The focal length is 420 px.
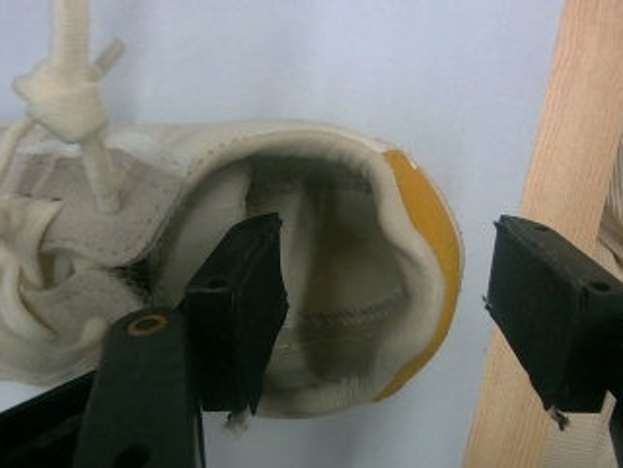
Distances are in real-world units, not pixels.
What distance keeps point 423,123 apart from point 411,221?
0.251ft

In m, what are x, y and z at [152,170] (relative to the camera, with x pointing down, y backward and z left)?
(-0.012, -0.081, 0.029)

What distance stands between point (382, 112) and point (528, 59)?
52 millimetres

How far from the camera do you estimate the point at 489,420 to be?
16.3 centimetres

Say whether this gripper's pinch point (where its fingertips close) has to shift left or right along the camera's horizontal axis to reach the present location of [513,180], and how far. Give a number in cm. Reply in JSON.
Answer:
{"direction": "right", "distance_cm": 4.8}

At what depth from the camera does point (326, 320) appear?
0.123m

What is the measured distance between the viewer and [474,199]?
13.8cm

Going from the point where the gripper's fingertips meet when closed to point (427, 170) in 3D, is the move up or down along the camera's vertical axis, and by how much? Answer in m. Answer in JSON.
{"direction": "up", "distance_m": 0.029}

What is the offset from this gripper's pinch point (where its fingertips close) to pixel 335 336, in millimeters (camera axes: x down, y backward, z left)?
(20, -2, 13)

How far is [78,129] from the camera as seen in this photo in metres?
0.066

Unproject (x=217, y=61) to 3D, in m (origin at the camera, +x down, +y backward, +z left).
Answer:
(-0.056, -0.139, 0.030)

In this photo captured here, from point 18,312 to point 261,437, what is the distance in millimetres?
92

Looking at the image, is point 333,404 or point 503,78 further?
point 503,78

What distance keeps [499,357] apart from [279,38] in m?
0.141

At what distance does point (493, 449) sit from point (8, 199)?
179 mm

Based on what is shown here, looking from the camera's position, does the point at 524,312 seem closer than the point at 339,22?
Yes

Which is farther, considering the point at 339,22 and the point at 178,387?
the point at 339,22

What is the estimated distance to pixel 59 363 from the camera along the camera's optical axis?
8.1cm

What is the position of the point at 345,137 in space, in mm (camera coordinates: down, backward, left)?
(-16, -69, -6)

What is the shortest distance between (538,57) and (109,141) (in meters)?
0.131

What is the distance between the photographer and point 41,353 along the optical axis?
88mm

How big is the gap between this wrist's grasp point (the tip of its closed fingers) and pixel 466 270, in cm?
4.4

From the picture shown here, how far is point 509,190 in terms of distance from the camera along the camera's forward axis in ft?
0.451

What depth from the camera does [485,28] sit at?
13.4cm

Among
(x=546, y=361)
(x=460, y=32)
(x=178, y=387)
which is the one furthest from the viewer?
(x=460, y=32)

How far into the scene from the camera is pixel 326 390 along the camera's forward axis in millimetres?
79

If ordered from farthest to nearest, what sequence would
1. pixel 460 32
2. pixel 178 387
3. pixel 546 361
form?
pixel 460 32 → pixel 546 361 → pixel 178 387
